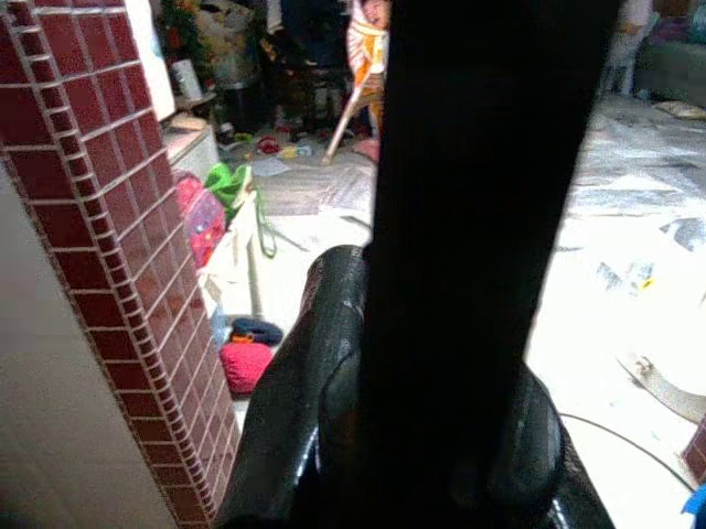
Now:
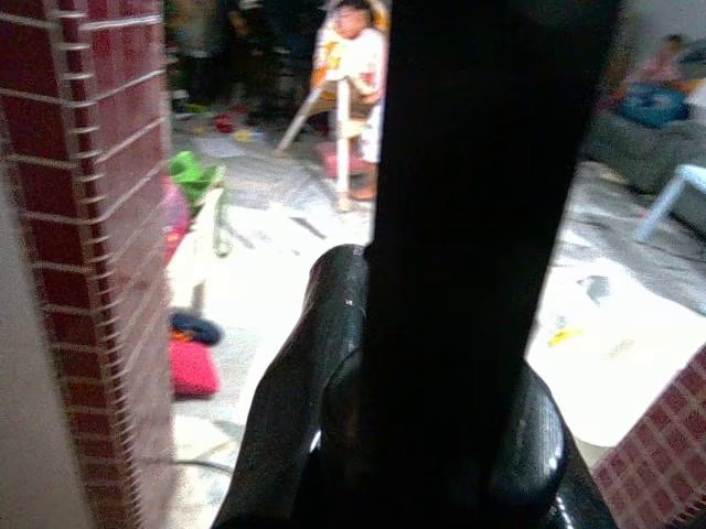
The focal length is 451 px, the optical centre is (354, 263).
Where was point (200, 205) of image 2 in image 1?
[237, 207]
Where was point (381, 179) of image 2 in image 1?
on the gripper
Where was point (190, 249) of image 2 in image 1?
[229, 249]
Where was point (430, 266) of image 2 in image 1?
on the gripper
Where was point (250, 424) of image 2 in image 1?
on the gripper
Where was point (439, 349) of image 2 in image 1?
on the gripper
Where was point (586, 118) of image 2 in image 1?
on the gripper
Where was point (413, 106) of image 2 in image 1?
on the gripper
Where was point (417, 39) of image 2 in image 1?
on the gripper
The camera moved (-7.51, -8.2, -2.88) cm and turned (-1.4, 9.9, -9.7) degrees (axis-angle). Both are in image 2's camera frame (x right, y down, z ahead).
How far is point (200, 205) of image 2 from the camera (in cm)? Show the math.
In image 1: (237, 207)
Lens distortion: small
Corrected for the turn = (237, 207) rotated by (1.4, -9.9, 9.7) degrees = (162, 165)
Shift in y = 165 - 205 = -40 px
Pixels from centre = 165 - 263 = -98 px
Depth = (focal length · move down - pixels from centre · move ahead) / shift = (451 · (-8.2) - (-98) · (-2.88)) / (-40) = (-3698.2 - 282.24) / (-40) = -3980.44 / (-40) = 99.5 cm
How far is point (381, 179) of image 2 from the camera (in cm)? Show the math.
In image 1: it moves with the camera, so can't triangulate
Estimated depth ≈ 5.5 cm
